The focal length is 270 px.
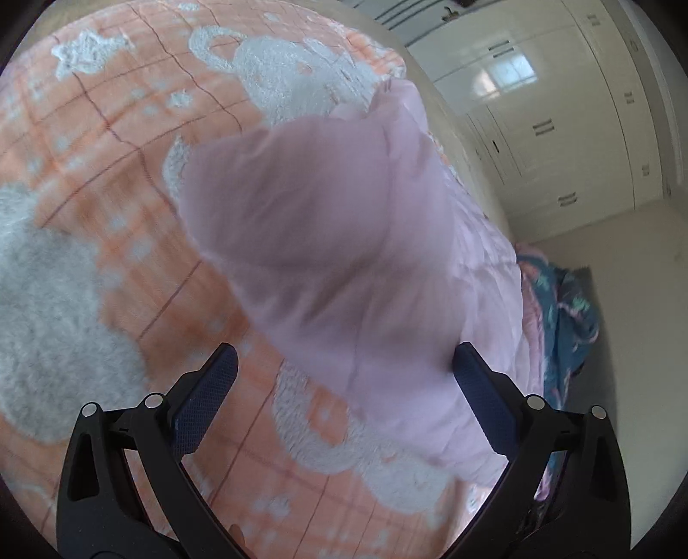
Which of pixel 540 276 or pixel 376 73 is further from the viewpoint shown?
pixel 540 276

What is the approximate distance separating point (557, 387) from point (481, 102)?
87.36 inches

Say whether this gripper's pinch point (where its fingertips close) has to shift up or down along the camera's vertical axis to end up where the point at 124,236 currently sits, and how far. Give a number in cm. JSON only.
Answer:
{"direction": "up", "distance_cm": 5.3}

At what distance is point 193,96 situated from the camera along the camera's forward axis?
0.132 meters

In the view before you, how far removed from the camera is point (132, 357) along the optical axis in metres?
0.087

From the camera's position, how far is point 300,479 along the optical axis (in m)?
0.130

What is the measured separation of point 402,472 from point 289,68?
40.3 centimetres

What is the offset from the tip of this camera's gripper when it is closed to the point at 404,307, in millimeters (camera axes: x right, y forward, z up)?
(22, -38, 23)

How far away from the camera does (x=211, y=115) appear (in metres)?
0.142

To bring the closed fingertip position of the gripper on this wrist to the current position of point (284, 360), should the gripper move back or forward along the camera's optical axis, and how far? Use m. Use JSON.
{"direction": "forward", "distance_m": 0.020}

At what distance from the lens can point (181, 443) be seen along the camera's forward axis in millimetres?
54

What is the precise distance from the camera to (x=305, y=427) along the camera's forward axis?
0.480ft

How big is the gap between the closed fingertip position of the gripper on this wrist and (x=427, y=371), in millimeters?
47

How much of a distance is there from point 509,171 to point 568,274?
1373 mm

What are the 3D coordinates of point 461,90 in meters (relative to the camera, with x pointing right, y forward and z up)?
(1.018, 1.731, 1.592)

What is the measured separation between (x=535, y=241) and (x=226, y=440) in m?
3.198

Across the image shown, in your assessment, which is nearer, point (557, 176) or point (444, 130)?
point (444, 130)

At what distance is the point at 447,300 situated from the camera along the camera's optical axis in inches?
4.08

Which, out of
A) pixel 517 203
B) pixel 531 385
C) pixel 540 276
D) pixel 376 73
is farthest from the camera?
pixel 517 203

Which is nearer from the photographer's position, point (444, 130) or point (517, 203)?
point (444, 130)

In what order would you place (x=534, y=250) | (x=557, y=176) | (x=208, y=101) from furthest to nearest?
(x=557, y=176) → (x=534, y=250) → (x=208, y=101)

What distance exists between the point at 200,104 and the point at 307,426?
229 millimetres

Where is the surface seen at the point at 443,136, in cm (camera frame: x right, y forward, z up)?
(29.9, 68.3, 41.4)

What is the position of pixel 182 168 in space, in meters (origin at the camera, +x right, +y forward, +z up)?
(-0.093, 0.123, 0.061)

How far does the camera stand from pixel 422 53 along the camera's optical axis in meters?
1.613

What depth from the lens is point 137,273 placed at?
3.85 inches

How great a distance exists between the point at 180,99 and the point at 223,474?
23.0 cm
